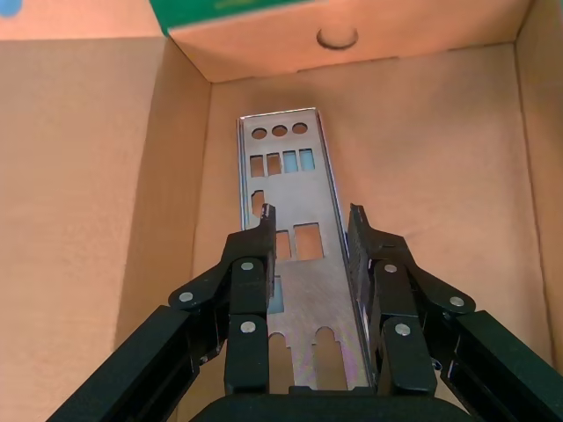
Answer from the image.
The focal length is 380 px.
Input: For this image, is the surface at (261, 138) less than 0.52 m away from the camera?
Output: Yes.
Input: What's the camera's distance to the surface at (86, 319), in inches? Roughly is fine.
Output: Roughly 6 in.
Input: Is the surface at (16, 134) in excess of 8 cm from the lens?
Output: Yes.
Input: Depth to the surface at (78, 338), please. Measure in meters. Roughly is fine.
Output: Roughly 0.15 m.
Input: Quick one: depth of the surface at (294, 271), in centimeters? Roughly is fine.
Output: Roughly 17 cm.
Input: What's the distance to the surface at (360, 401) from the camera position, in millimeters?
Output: Roughly 72 mm.
